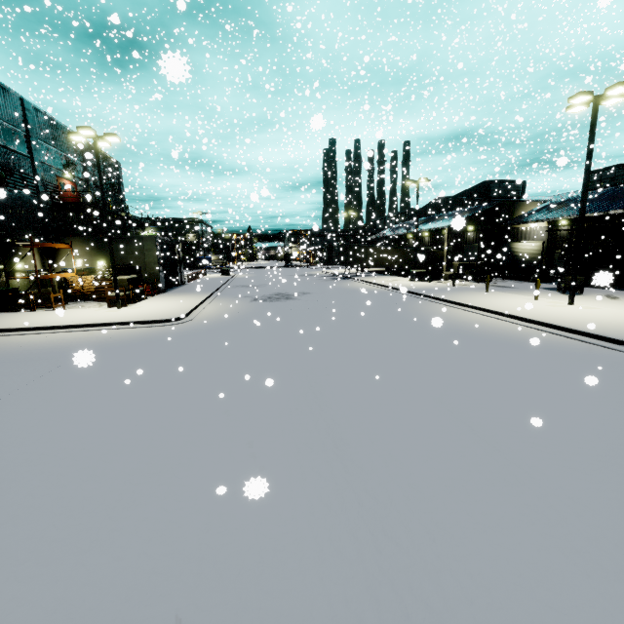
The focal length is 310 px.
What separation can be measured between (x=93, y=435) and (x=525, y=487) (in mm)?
7204

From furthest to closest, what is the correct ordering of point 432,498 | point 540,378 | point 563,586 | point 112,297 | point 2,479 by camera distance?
point 112,297
point 540,378
point 2,479
point 432,498
point 563,586

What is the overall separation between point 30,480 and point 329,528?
4552 millimetres

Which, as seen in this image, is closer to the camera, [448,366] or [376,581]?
[376,581]

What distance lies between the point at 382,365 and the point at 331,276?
36.8 meters

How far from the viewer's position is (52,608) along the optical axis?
2.94 meters

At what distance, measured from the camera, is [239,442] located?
5527 millimetres

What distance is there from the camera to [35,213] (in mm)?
23922

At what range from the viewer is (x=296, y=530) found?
3703mm

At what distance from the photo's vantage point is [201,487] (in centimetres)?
446

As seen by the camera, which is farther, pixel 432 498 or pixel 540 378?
pixel 540 378

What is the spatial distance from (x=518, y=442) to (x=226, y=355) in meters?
8.18

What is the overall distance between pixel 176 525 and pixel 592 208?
33625 mm

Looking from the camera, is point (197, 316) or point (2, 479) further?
point (197, 316)

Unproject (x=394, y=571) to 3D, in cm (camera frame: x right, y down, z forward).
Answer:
(85, 267, 320)

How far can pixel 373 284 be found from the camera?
31391 mm

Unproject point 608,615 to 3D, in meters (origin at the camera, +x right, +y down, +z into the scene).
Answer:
(2.64, 2.70, 2.77)

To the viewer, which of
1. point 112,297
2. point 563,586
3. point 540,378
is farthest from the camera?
point 112,297

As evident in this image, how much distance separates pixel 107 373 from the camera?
9.02m

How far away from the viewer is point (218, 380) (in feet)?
27.2

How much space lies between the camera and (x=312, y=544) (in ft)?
11.6

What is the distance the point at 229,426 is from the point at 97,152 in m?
19.2

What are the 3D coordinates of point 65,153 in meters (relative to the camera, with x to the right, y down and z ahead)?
(-22.28, -14.34, 28.23)
